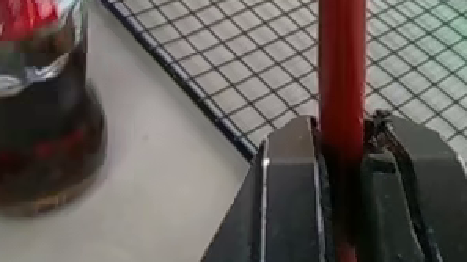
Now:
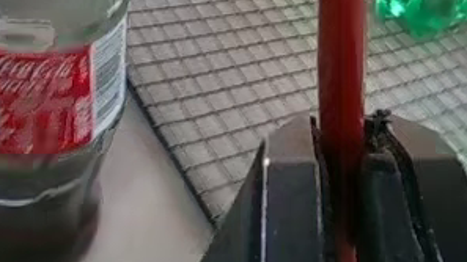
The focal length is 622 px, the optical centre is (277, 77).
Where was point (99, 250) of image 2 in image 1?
[113, 164]
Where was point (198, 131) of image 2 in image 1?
[193, 45]
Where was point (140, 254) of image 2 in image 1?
[155, 164]
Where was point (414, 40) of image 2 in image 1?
out of view
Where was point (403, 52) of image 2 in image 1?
out of view
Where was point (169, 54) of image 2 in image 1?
out of view
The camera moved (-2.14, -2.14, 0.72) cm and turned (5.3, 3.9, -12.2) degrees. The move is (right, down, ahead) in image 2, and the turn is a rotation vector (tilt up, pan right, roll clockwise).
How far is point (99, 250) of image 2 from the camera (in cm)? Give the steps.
Match in image 1: (113, 164)
Lens distortion: small
Corrected for the turn = (113, 164) rotated by (-5.3, -3.9, 12.2) degrees = (43, 183)
Disparity in y = 183 − 250 = -67 px
Pixels from centre = 183 − 77 = 106 px
Depth = (focal length × move down − pixels from centre × move ahead) ÷ disparity = (622 × (-2.14) − 106 × 0.72) ÷ (-67) = (-1331.08 − 76.32) ÷ (-67) = -1407.4 ÷ (-67) = 21.0 cm
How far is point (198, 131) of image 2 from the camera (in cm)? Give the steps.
Match in image 1: (193, 45)
Lens distortion: small
Corrected for the turn = (193, 45) rotated by (-5.3, -3.9, 12.2) degrees = (153, 80)
Disparity in y = 80 − 131 = -51 px
Pixels from centre = 80 − 77 = 3 px
Depth = (focal length × move down − pixels from centre × move ahead) ÷ disparity = (622 × (-2.14) − 3 × 0.72) ÷ (-51) = (-1331.08 − 2.16) ÷ (-51) = -1333.24 ÷ (-51) = 26.1 cm
